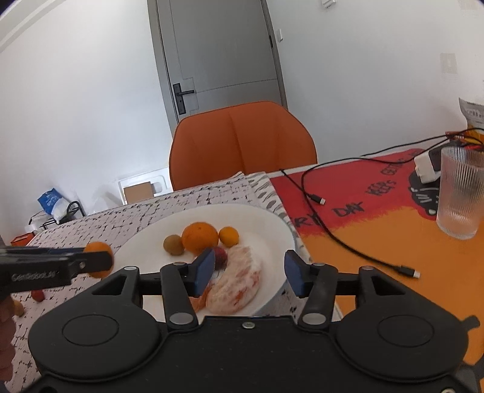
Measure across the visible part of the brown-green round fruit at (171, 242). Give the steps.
Physical span ≈ 2.7 cm
Edge pixels: (169, 235), (176, 256)
Span in pixels = √((176 − 169)² + (256 − 235)²) = 22 px
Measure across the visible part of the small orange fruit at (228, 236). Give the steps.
Physical span ≈ 2.3 cm
Edge pixels: (220, 240), (238, 232)
Span in pixels = √((238 − 220)² + (240 − 232)²) = 20 px
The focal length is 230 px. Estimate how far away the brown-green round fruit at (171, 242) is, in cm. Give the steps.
Distance = focal length × physical span / span in pixels = 230 × 2.7 / 22 = 28.2 cm
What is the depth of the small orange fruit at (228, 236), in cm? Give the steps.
Distance = focal length × physical span / span in pixels = 230 × 2.3 / 20 = 26.4 cm
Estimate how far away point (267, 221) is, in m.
0.251
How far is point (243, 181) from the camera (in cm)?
45.3
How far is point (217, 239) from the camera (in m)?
0.252
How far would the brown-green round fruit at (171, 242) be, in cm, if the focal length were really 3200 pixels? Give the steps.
Distance = focal length × physical span / span in pixels = 3200 × 2.7 / 22 = 392.7 cm
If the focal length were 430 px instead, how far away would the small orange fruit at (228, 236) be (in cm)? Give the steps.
Distance = focal length × physical span / span in pixels = 430 × 2.3 / 20 = 49.4 cm
